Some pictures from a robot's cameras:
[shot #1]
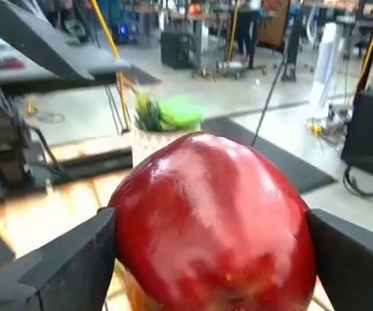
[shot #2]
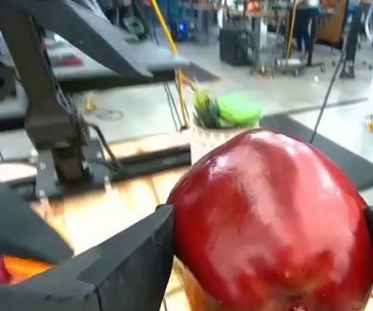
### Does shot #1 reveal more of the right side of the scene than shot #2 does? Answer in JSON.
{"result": "yes"}

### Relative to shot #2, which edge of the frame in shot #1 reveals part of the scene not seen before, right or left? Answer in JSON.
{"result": "right"}

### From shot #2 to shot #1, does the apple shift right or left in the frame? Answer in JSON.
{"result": "left"}

